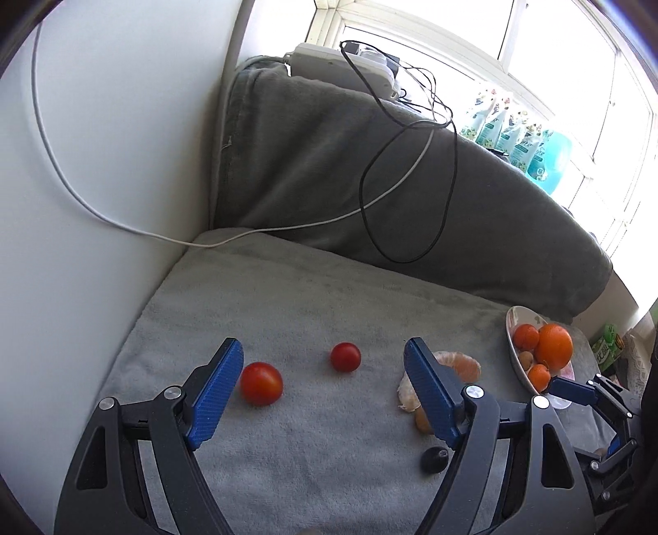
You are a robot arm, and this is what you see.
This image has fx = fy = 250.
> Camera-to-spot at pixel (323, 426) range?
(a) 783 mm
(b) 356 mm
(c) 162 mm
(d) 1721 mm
(c) 162 mm
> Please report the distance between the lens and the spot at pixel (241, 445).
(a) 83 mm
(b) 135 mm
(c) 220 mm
(b) 135 mm
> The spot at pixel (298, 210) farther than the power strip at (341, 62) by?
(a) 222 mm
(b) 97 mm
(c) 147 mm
(b) 97 mm
